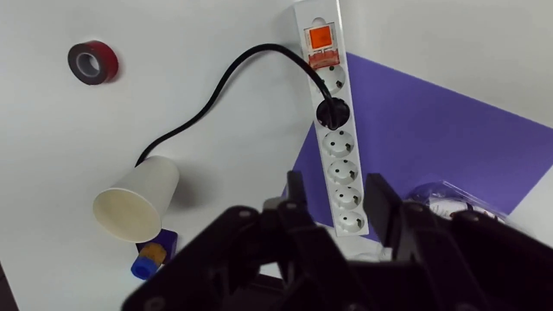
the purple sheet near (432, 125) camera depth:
42.7 cm
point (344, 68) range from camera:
35.9 cm
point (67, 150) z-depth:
49.1 cm
